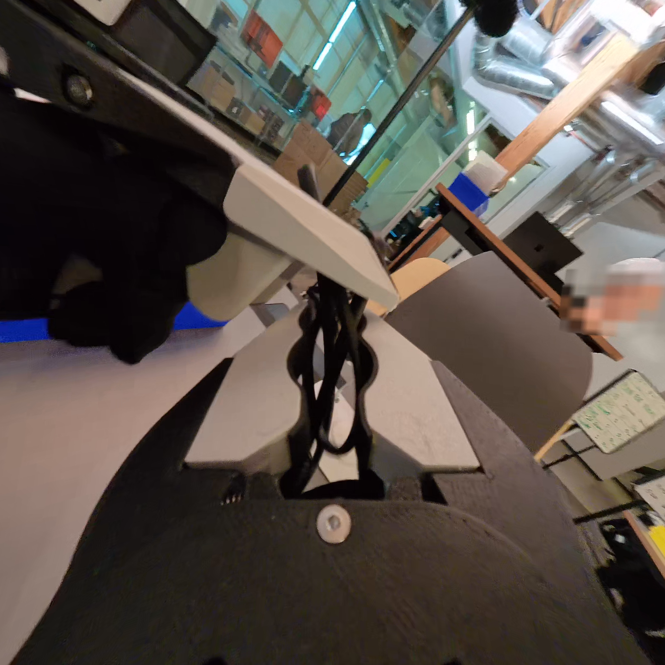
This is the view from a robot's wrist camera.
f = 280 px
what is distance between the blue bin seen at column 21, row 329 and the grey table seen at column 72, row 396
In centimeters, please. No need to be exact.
~8 centimeters
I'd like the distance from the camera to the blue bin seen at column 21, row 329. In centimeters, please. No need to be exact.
27 centimeters, roughly.
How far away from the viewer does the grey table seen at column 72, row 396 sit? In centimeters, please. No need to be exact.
That's 28 centimeters.
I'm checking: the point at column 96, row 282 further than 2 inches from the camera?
yes
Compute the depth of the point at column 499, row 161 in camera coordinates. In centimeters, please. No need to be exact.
Approximately 225 centimeters.
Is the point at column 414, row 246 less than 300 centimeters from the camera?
yes
